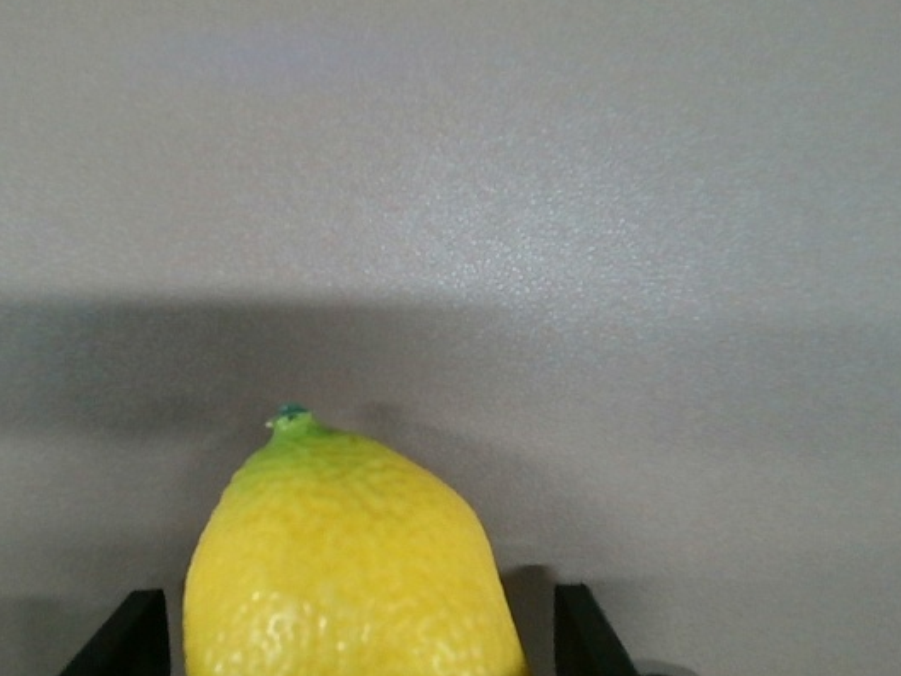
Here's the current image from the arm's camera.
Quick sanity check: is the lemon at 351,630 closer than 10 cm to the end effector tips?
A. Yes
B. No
A
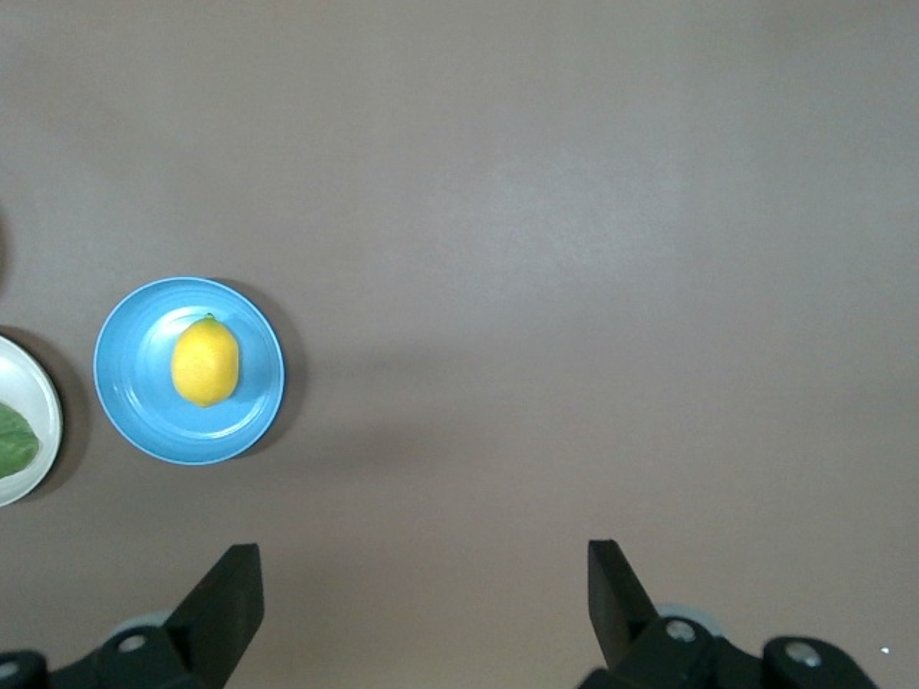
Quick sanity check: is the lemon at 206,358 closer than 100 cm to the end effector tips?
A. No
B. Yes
B
